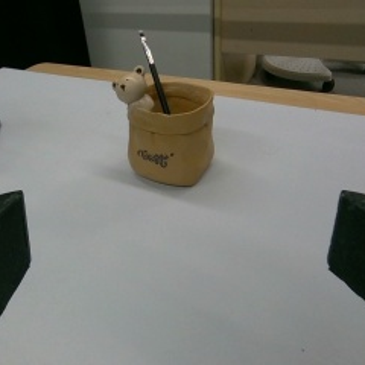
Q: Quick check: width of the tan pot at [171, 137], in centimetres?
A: Just about 7.4 cm.
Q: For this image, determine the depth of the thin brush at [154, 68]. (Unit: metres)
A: Depth: 0.317 m.
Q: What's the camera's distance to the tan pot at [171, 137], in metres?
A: Roughly 0.280 m.
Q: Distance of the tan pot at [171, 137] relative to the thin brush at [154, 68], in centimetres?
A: 8.1 cm or so.
